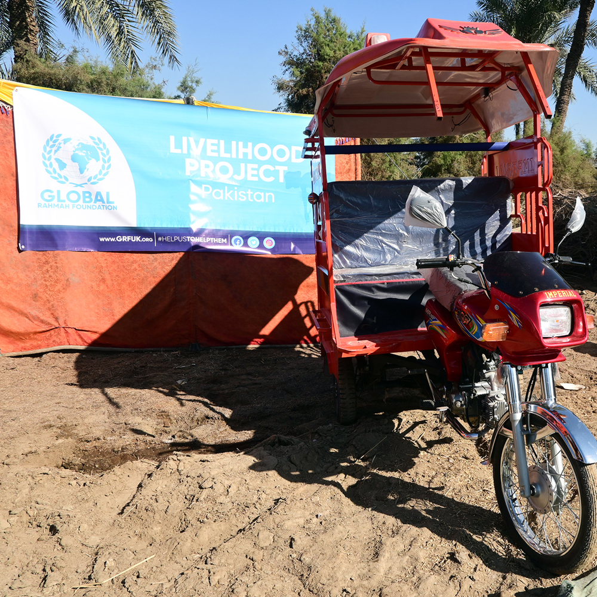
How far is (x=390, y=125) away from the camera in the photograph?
5699 mm

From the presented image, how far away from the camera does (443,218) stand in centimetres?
266

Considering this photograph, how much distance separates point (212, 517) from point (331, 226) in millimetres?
2814

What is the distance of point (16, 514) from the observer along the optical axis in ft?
10.3

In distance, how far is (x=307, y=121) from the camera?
734cm

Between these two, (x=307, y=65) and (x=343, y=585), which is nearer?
(x=343, y=585)

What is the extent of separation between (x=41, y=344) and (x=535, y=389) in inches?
239

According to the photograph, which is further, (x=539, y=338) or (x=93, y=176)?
(x=93, y=176)

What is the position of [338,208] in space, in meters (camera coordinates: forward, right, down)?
(4.87, 0.38, -0.86)

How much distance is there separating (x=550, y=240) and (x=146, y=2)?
13.6m

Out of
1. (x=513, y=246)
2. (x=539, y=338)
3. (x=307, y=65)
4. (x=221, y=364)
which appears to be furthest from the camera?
(x=307, y=65)

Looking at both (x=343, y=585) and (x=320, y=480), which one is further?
(x=320, y=480)

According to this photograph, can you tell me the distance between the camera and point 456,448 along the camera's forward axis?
12.4ft

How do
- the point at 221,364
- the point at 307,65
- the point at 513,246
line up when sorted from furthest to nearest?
the point at 307,65 > the point at 221,364 > the point at 513,246

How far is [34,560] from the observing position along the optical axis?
2.75 meters

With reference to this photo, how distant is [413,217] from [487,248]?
2620 millimetres

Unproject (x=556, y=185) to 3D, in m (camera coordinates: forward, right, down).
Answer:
(9.98, 5.02, -2.20)

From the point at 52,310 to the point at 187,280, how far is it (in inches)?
71.1

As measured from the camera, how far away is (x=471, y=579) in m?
2.43

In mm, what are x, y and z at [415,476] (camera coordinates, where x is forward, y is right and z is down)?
(3408, 776, 1181)

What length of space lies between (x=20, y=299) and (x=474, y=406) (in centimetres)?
597

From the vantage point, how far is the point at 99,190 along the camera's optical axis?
22.1 feet

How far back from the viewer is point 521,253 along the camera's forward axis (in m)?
2.75
